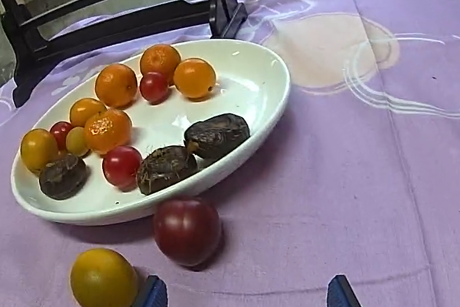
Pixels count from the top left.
Q1. Starting a slow downward pan at the top of the picture, which would a viewer see before the other: the dark red plum @ <186, 230> or the yellow-orange fruit @ <103, 281>?
a) the dark red plum
b) the yellow-orange fruit
A1. a) the dark red plum

Q2. Scanning the photo from top to bottom, do you reach the yellow-orange fruit @ <103, 281> before the dark red plum @ <186, 230>?
a) yes
b) no
A2. b) no

Q3. Scanning the image column by column from right to left, which do you reach first, the dark red plum @ <186, 230> or the yellow-orange fruit @ <103, 281>?
a) the yellow-orange fruit
b) the dark red plum
A3. b) the dark red plum

